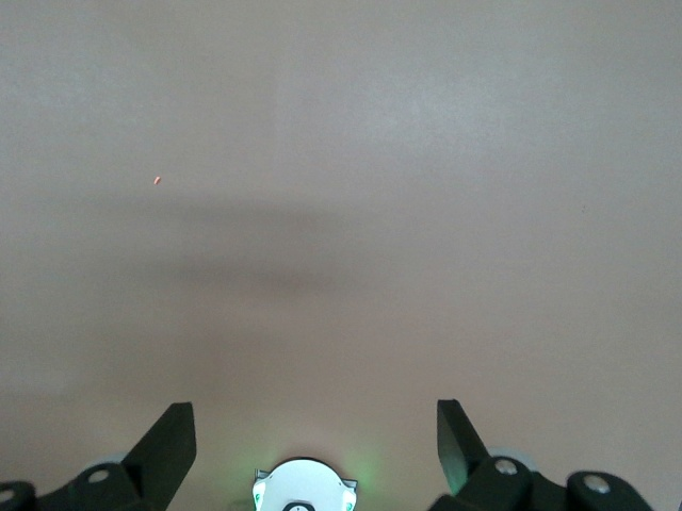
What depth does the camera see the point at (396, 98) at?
About 586 mm
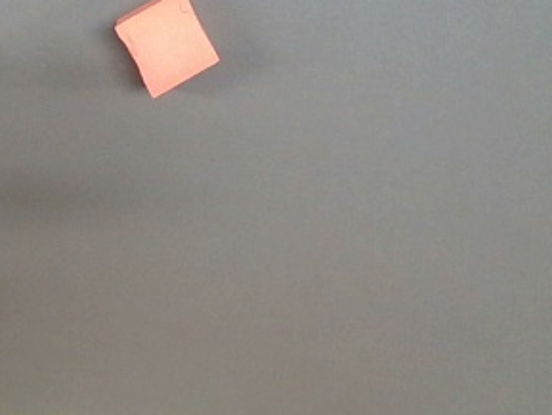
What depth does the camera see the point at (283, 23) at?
About 620 mm
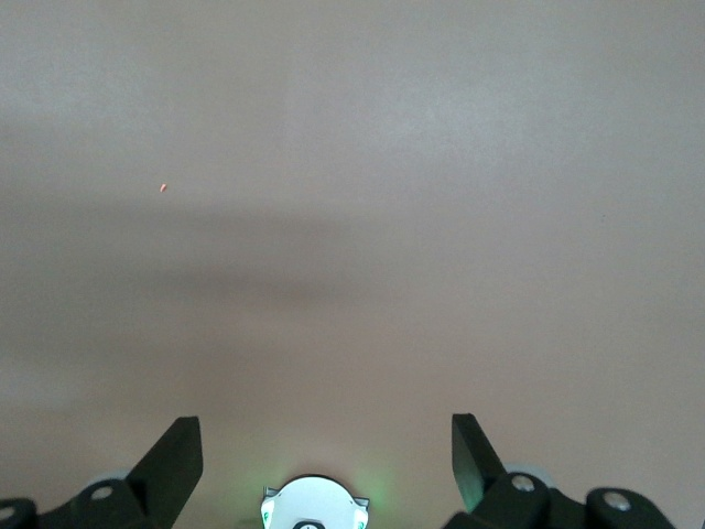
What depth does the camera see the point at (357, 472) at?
About 737 mm
